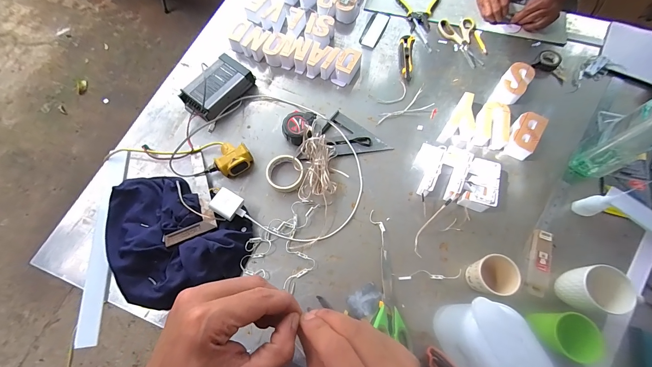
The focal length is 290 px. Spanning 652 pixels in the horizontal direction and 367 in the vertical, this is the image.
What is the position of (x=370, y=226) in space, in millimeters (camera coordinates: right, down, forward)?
(103, 98, 656)

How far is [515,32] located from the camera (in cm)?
88.9

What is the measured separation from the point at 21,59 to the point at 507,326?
2.99m

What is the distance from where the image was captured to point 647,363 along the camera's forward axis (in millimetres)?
547

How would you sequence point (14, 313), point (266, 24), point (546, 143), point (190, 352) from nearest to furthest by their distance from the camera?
point (190, 352), point (546, 143), point (266, 24), point (14, 313)

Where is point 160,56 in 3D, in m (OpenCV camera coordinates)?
(-1.129, -0.862, 1.943)

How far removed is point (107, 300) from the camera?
622 millimetres

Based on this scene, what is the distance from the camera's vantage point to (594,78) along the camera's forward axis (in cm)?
82.3

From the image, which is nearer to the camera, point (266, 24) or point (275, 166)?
point (275, 166)

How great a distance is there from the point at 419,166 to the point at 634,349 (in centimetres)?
53.7

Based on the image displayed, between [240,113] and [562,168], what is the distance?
0.85 m

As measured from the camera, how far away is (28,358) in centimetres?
131.6

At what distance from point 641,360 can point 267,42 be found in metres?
1.12

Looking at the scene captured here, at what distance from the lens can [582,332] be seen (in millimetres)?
485

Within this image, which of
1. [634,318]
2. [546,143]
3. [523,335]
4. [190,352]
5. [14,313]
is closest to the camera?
[190,352]

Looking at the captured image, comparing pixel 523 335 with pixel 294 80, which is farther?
pixel 294 80

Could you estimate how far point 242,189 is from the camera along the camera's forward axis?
0.71m

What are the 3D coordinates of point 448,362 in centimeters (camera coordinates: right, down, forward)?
(22.3, 32.6, 51.9)

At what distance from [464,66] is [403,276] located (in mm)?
635

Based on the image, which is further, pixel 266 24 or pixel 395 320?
pixel 266 24

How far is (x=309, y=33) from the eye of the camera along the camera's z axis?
2.773ft

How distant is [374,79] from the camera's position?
81.9 centimetres

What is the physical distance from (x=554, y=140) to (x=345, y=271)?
0.63 metres
